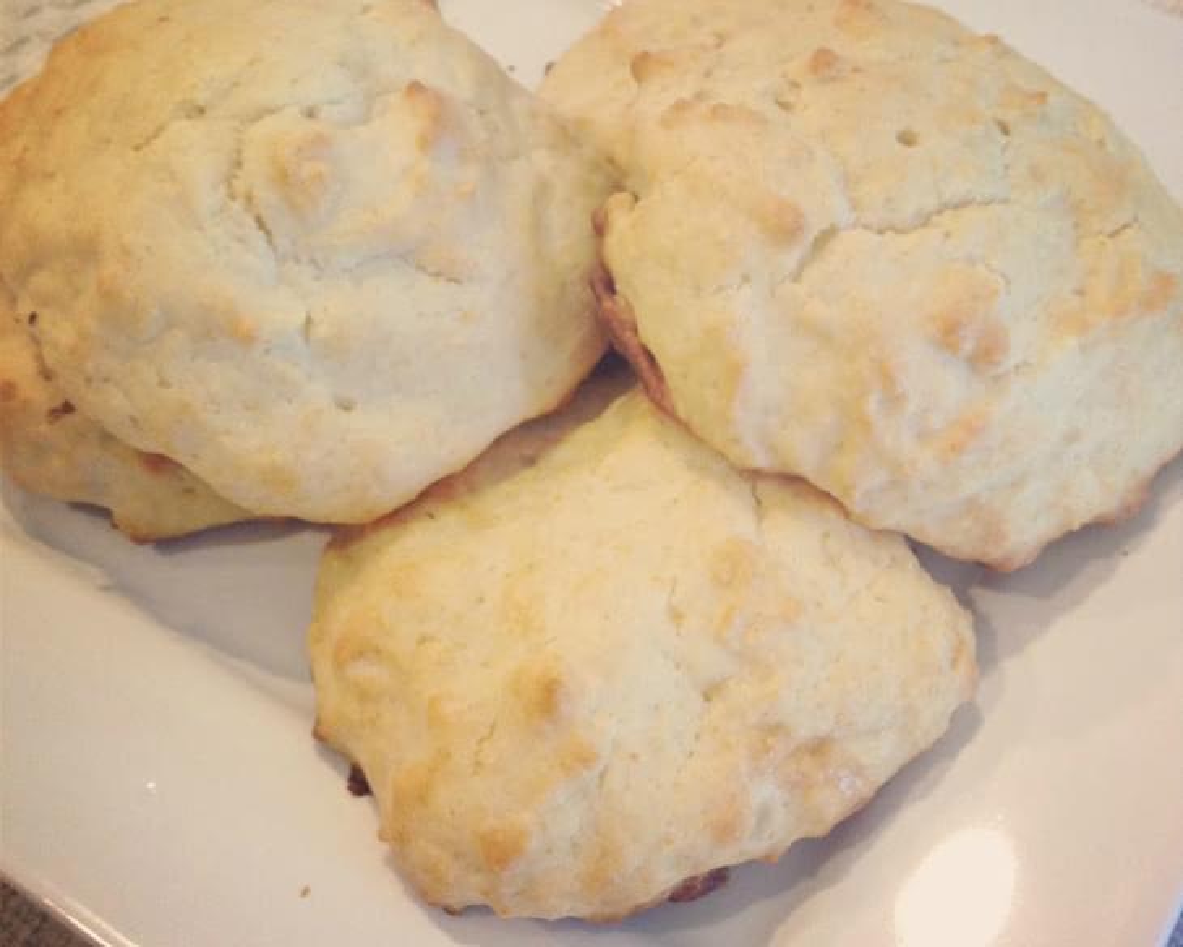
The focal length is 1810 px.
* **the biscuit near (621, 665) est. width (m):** 0.08
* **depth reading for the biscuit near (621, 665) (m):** 0.22
